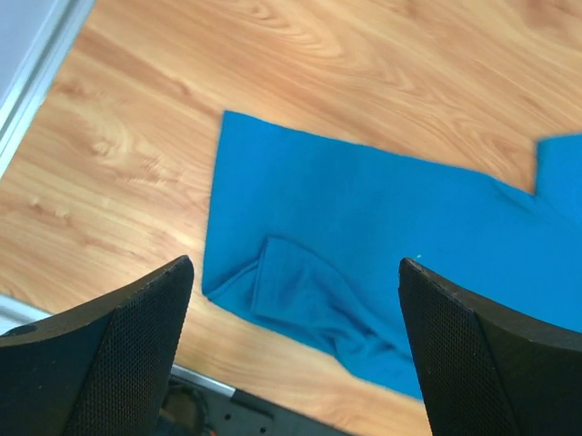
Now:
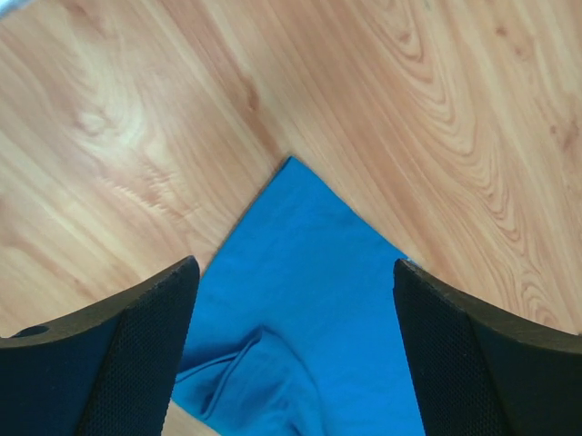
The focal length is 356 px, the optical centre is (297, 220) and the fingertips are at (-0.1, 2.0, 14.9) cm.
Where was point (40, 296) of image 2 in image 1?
[114, 273]
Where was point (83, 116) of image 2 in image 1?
[95, 146]
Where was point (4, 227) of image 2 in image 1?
[77, 233]
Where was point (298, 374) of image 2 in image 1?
[313, 260]
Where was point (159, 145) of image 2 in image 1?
[144, 143]
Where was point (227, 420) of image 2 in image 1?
[272, 307]
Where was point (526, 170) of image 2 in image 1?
[394, 43]
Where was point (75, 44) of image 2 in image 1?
[75, 109]
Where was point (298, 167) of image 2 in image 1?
[232, 115]
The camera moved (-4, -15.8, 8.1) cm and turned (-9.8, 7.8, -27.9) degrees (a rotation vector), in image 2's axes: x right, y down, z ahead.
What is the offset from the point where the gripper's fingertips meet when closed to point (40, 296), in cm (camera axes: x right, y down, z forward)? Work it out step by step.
Match in image 1: (114, 273)
Lens distortion: small
Without the rotation = (114, 273) rotated by (9.8, -7.8, 27.9) degrees = (58, 103)
Parallax in y = 103 − 296 = -193 px
Pixels from centre = 103 − 220 = -117 px
Depth = (focal length × move down − pixels from centre × move ahead) / parallax = (356 × (-15.8) − (-117) × 8.1) / (-193) = (-5624.8 − (-947.7)) / (-193) = -4677.1 / (-193) = 24.2 cm
Right of the camera ≈ -17.7 cm
Down from the camera ≈ 5.3 cm
From the fingertips = (right, down, depth) − fingertips = (-17.7, 5.3, 24.2) − (-0.1, 2.0, 14.9) = (-17.6, 3.3, 9.3) cm
If I closed now, would that point be between the fingertips? no
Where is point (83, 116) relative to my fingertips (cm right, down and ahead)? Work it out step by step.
Match in image 1: (95, 146)
Lens distortion: small
Without the rotation = (95, 146) rotated by (9.8, -7.8, 27.9) degrees = (94, -44)
Parallax in y = -44 − 116 = -160 px
Pixels from centre = -44 − 220 = -264 px
Depth = (focal length × move down − pixels from centre × move ahead) / parallax = (356 × (-15.8) − (-264) × 8.1) / (-160) = (-5624.8 − (-2138.4)) / (-160) = -3486.4 / (-160) = 21.8 cm
Right of the camera ≈ -13.3 cm
Down from the camera ≈ -6.5 cm
From the fingertips = (right, down, depth) − fingertips = (-13.3, -6.5, 21.8) − (-0.1, 2.0, 14.9) = (-13.2, -8.5, 6.9) cm
If I closed now, would that point be between the fingertips? no
